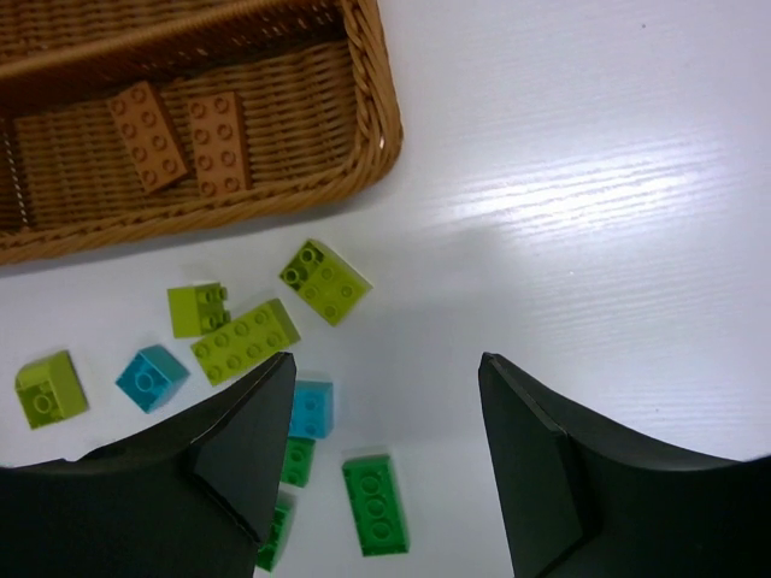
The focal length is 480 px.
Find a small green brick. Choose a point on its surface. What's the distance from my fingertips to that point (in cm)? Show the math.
Where the fingertips would meet: pixel (385, 363), depth ≈ 14.9 cm
Small green brick: pixel (49, 390), depth ≈ 33.2 cm
Forward = object depth - fingertip depth = 33.2 - 14.9 = 18.3 cm
Right of the fingertips ≈ -24.1 cm
Down from the fingertips ≈ 4.6 cm
Total distance = sqrt(forward^2 + right^2 + down^2) = sqrt(18.3^2 + (-24.1)^2 + 4.6^2) = 30.6 cm
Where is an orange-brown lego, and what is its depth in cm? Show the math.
Location: (140, 114)
Opposite edges: (129, 90), (170, 183)
Size in the image = sqrt((170 - 129)^2 + (183 - 90)^2) = 102 px
Real size ≈ 6.2 cm
Depth = focal length * real size / size in the image = 480 * 6.2 / 102 = 29.2 cm
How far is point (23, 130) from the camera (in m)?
0.323
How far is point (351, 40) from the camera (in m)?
0.228
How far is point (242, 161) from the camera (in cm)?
28.6
